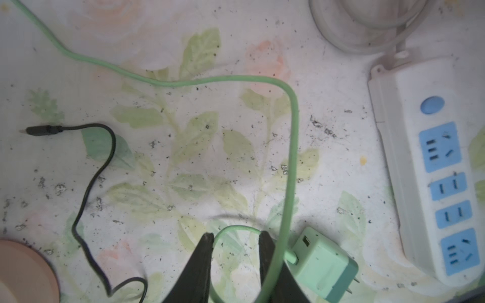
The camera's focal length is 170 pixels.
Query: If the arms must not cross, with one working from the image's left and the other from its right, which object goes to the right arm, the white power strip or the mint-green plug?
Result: the white power strip
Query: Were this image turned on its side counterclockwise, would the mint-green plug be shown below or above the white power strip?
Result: below
